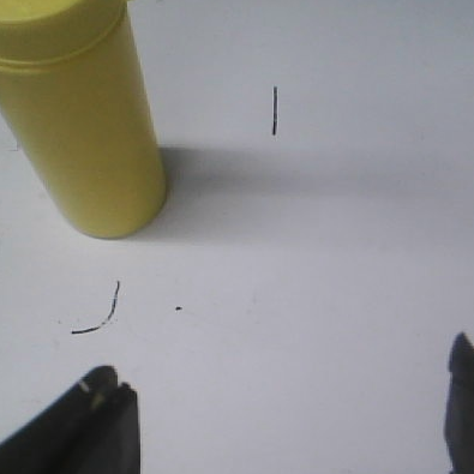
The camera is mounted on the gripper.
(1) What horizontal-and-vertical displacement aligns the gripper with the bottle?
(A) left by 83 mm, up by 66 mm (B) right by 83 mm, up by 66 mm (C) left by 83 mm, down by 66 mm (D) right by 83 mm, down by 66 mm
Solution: (A)
